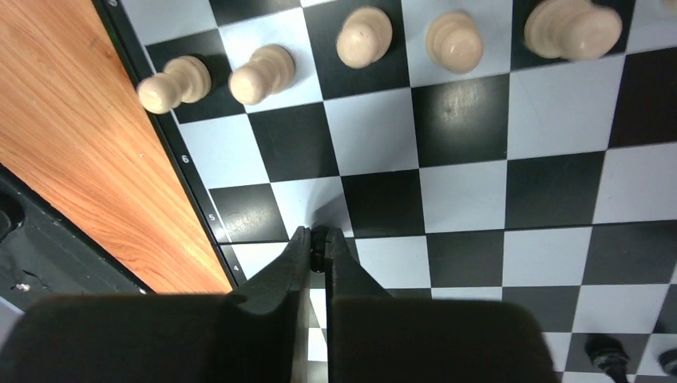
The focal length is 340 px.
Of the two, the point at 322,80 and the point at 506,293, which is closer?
the point at 322,80

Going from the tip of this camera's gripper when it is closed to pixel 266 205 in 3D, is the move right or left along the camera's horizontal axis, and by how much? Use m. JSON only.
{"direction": "left", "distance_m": 0.025}

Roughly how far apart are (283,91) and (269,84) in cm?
2.1

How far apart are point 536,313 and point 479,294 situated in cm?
2.9

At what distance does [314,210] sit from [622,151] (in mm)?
115

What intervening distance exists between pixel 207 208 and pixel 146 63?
68 millimetres

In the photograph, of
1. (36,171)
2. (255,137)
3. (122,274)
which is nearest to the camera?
(255,137)

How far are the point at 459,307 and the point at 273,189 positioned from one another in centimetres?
12.5

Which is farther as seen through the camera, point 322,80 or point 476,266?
point 476,266

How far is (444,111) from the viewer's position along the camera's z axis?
120mm

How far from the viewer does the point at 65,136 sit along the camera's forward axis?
17.8 cm

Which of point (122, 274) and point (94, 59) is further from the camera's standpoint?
point (122, 274)

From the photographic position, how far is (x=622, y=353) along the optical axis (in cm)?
16.0

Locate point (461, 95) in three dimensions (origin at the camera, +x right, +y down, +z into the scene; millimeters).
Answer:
(43, -32, 116)

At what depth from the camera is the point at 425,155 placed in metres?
0.130

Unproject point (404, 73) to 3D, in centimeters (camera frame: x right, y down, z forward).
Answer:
(2.3, -3.9, 11.6)

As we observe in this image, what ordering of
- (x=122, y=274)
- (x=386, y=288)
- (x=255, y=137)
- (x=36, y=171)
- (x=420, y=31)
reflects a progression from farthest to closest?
(x=122, y=274)
(x=36, y=171)
(x=386, y=288)
(x=255, y=137)
(x=420, y=31)

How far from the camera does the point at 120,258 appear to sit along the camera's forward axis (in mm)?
222

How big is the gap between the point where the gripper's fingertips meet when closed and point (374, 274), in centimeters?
3.7

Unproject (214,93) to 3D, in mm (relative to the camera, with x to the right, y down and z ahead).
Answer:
(-47, -37, 132)

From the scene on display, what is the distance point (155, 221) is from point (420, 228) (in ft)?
0.492

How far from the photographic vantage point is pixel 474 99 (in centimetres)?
11.6

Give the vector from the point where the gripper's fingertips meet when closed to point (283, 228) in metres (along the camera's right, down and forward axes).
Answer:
(-0.019, -0.001, 0.013)

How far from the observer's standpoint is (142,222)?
20.1 centimetres

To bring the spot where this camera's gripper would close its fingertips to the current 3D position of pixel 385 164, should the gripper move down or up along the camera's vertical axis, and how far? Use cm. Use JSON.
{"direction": "up", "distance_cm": 2.9}

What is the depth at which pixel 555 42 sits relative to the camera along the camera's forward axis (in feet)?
0.294

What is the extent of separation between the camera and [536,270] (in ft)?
0.483
